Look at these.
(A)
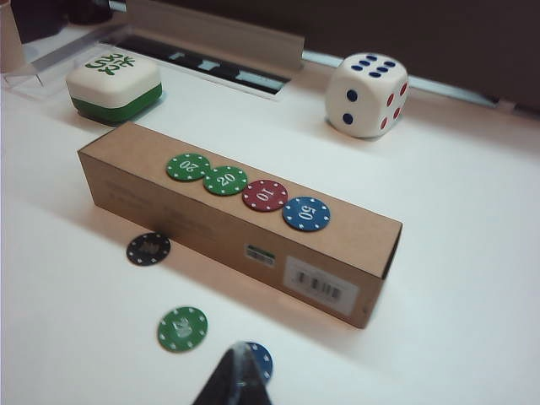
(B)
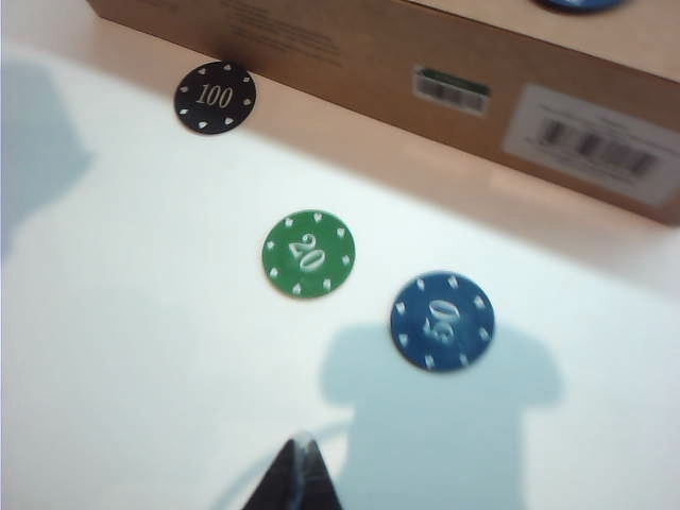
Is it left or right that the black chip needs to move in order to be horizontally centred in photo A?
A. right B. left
A. right
